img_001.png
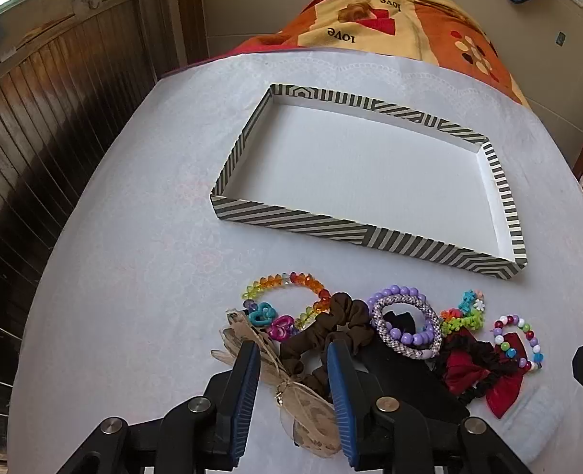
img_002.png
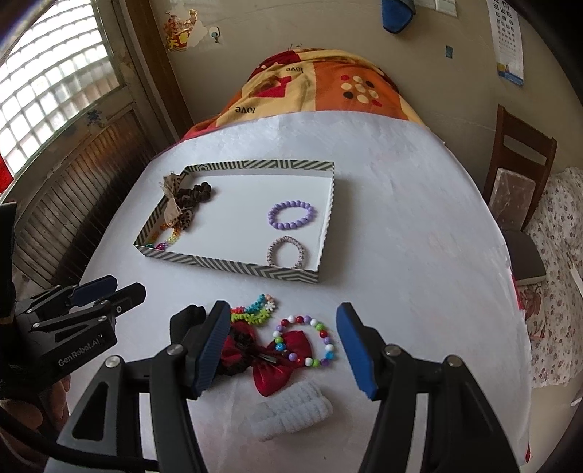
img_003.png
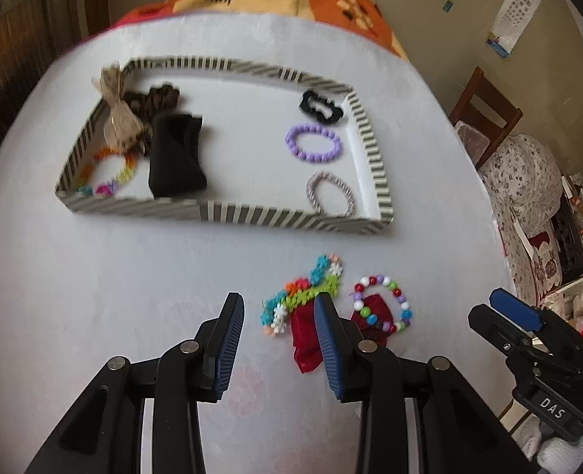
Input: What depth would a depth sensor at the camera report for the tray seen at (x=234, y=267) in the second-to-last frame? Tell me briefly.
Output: 300 mm.
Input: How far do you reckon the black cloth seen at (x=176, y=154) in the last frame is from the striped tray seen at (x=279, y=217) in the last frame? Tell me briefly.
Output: Approximately 108 mm.
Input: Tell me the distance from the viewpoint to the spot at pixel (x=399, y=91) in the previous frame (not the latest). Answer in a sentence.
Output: The depth is 553 mm.
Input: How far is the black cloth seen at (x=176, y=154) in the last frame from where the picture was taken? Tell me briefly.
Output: Looks like 195 mm.
